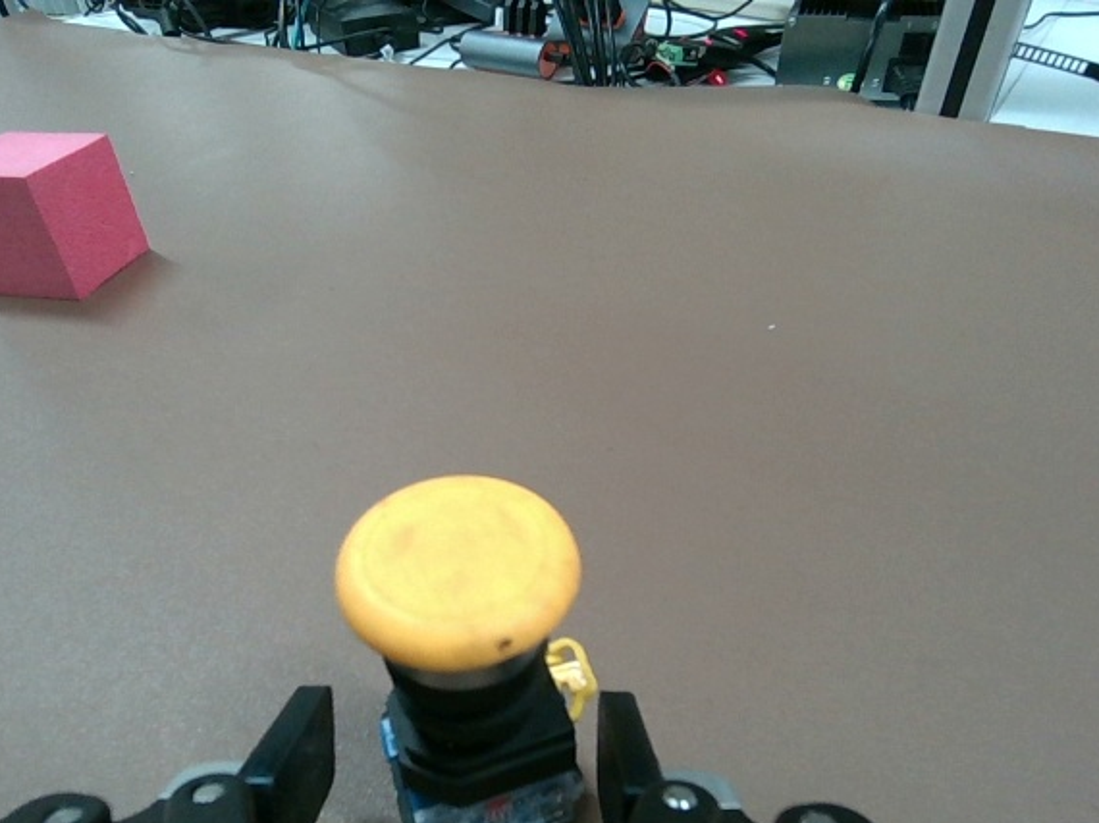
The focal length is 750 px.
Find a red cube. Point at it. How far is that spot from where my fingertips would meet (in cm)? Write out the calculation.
Where the fingertips would meet: pixel (464, 753), depth: about 16.4 cm
Red cube: pixel (35, 214), depth: about 32.8 cm
Forward = object depth - fingertip depth = 32.8 - 16.4 = 16.4 cm
Right of the fingertips: about -20.0 cm
Down from the fingertips: about -17.6 cm
Straight-line distance = sqrt(forward^2 + right^2 + down^2) = sqrt(16.4^2 + (-20.0)^2 + (-17.6)^2) = 31.3 cm
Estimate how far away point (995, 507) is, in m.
0.23
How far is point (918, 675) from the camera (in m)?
0.18
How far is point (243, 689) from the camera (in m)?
0.19
